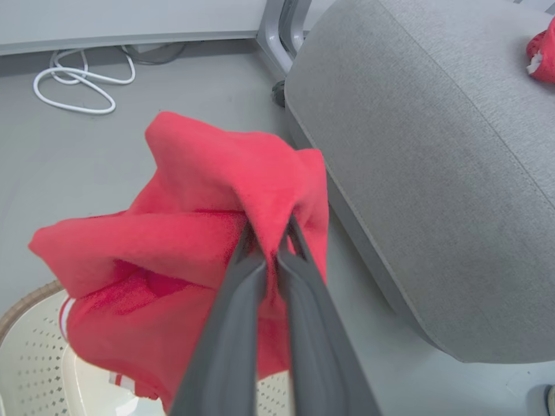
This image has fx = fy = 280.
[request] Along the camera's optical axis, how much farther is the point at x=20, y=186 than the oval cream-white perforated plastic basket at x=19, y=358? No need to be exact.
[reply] 0.17m
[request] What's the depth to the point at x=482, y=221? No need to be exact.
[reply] 0.29m
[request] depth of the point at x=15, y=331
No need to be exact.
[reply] 0.25m
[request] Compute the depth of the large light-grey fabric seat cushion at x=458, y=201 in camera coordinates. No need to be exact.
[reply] 0.31m
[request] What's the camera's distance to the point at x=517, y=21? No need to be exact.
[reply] 0.40m
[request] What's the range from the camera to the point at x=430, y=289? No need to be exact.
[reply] 0.36m
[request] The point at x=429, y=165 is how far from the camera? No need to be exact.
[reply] 0.32m
